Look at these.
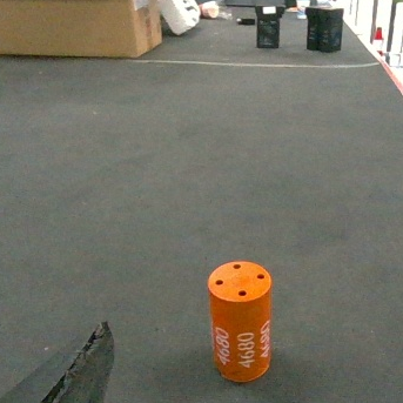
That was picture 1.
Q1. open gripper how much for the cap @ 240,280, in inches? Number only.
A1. 1.7

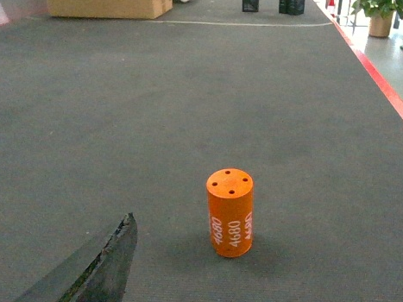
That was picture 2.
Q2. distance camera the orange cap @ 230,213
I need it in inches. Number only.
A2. 12.5

